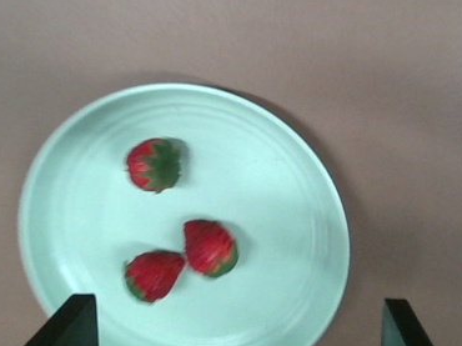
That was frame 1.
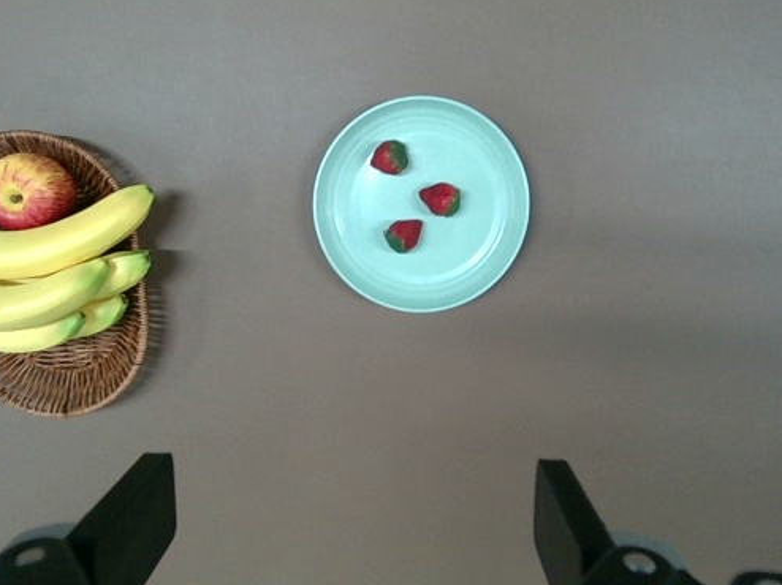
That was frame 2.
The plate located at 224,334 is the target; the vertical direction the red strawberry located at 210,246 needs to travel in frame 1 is down.
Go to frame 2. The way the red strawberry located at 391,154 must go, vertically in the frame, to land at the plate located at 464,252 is down.
